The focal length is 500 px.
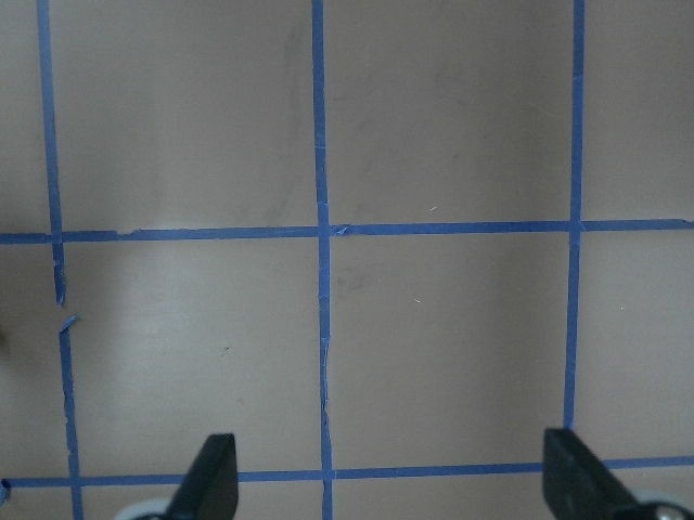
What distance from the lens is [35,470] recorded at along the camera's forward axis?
482mm

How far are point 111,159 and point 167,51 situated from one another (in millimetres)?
108

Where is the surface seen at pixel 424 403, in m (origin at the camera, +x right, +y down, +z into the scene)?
(0.073, 0.137, 0.486)

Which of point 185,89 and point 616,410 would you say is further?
point 616,410

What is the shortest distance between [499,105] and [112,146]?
0.349 metres

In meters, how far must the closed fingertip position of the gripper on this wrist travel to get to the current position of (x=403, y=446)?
0.355

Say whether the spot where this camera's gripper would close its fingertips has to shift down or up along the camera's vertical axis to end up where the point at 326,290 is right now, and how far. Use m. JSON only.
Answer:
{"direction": "up", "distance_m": 0.030}

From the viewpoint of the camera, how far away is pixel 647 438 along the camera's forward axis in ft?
1.632

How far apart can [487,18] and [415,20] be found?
64mm

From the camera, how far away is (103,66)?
44.1cm

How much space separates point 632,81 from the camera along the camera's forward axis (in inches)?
17.94

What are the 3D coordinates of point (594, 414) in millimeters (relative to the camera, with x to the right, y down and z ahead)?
(241, 150, 493)

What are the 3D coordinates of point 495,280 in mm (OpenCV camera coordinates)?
(138, 17, 474)

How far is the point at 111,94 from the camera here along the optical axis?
444 millimetres

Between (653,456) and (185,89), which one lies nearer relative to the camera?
(185,89)

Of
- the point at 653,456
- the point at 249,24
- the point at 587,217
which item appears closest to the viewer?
the point at 249,24

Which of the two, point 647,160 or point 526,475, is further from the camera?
point 526,475

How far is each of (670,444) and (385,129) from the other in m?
0.419

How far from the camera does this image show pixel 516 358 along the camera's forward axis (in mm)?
484

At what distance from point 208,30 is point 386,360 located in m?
0.339

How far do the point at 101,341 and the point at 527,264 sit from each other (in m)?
0.405

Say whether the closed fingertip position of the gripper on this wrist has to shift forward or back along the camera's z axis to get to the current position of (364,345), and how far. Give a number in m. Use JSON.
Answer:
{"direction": "forward", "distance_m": 0.317}

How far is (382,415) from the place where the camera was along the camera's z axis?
0.486 m

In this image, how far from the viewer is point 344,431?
0.487 metres

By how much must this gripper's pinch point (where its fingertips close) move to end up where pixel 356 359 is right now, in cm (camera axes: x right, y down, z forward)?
(-0.5, 3.5, 31.9)

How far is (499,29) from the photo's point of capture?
0.447m

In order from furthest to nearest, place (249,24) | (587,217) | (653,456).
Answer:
(653,456) → (587,217) → (249,24)
